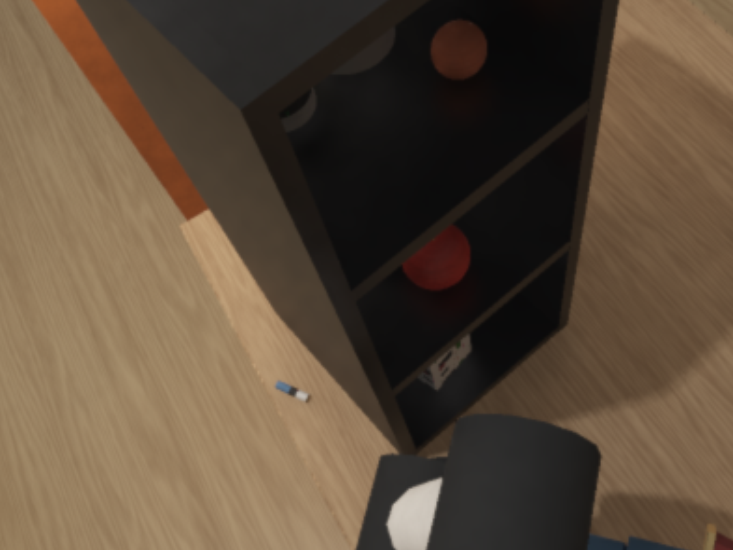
Would you say the ball located at (459, 49) or pixel (547, 284) is farther from the camera?
Answer: pixel (547, 284)
How far away from the viewer does pixel (416, 392) sit? Use mm.
Answer: 850
Is pixel (286, 524) at less than 2900 millimeters from the camera? (Y/N)
Answer: Y
Please determine how far apart pixel (286, 4) and the ball located at (459, 49) are. Use mm.
Answer: 206
What distance is pixel (398, 440) from the camera at? Use mm.
Answer: 757
Could you check if pixel (286, 4) is closer to the camera than 200 millimeters? (Y/N)
Answer: N
Camera-wise, pixel (38, 135) or pixel (416, 49), which is closer?
Answer: pixel (416, 49)
